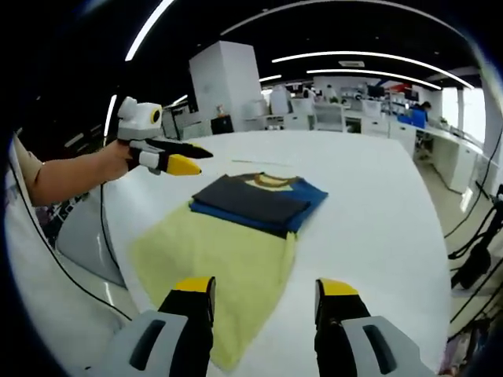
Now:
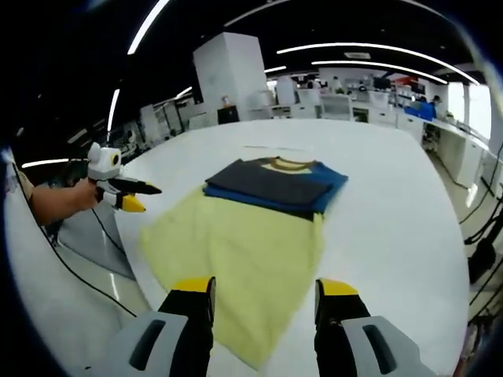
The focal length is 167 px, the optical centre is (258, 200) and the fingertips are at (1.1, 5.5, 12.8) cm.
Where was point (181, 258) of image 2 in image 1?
[166, 271]
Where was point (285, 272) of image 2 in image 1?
[256, 287]
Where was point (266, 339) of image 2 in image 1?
[236, 345]
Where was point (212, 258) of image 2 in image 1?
[194, 272]
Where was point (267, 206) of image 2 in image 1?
[245, 223]
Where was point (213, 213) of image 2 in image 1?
[197, 229]
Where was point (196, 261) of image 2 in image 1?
[179, 274]
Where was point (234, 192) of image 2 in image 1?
[217, 208]
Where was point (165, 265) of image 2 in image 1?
[153, 277]
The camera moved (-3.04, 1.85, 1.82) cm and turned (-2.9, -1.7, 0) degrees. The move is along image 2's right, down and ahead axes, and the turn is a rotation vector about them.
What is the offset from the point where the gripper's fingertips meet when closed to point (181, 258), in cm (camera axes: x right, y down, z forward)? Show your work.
In image 1: (166, 271)
Lens distortion: too large to triangulate
Depth by eye ~ 24.1 cm
Right of the camera ~ -12.7 cm
Down from the camera ~ 9.6 cm
Offset = (right, down, depth) - fingertips = (-12.7, 9.6, 24.1) - (1.1, 5.5, 12.8) = (-13.8, 4.1, 11.3) cm
Is that point where the fingertips would close? no
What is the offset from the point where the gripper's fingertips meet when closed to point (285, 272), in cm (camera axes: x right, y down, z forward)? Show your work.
In image 1: (256, 287)
Lens distortion: too large to triangulate
Depth by eye ~ 19.0 cm
Right of the camera ~ 3.3 cm
Down from the camera ~ 8.8 cm
Offset = (right, down, depth) - fingertips = (3.3, 8.8, 19.0) - (1.1, 5.5, 12.8) = (2.2, 3.3, 6.2) cm
Is that point where the fingertips would close? no
